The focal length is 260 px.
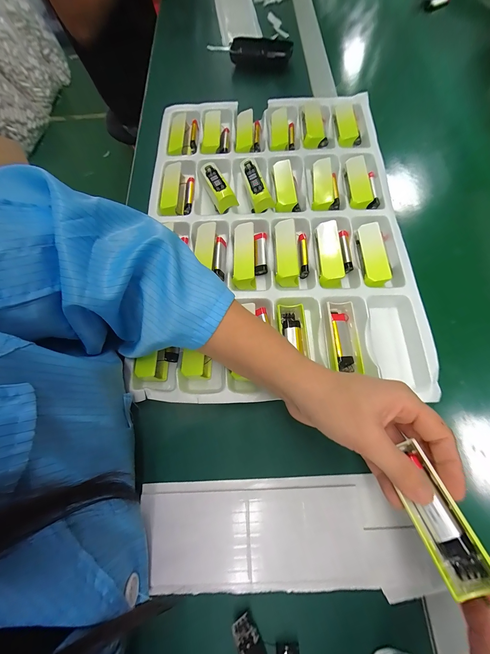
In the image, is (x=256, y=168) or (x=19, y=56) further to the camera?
(x=19, y=56)

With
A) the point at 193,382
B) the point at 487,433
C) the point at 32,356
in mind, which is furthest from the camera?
the point at 487,433

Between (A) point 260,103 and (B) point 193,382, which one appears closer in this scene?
(B) point 193,382

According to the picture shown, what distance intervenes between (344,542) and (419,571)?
6.0 cm

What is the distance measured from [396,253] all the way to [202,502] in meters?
0.337

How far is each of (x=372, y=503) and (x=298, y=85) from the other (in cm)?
66.0

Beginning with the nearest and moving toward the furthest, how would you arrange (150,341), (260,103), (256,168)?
(150,341) < (256,168) < (260,103)

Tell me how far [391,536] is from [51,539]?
252 mm

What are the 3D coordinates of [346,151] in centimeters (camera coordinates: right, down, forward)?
(14.2, -24.4, 35.7)

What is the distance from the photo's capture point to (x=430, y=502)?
16.4 centimetres

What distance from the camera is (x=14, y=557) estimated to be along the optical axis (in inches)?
5.28

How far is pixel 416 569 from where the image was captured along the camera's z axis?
20.8 cm

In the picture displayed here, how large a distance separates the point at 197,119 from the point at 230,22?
16.69 inches

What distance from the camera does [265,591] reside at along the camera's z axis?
0.208 metres

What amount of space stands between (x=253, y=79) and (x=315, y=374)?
1.845 ft

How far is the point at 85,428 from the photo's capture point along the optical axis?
0.610 ft

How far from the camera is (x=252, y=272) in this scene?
286mm

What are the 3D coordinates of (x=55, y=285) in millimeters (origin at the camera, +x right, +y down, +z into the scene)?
(-134, -29, 181)

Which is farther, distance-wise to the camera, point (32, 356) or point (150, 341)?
point (150, 341)

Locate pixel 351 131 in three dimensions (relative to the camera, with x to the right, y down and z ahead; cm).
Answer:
(15.2, -27.9, 36.5)

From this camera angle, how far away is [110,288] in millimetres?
190

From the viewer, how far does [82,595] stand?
154 millimetres

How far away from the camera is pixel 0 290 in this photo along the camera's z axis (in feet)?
0.516
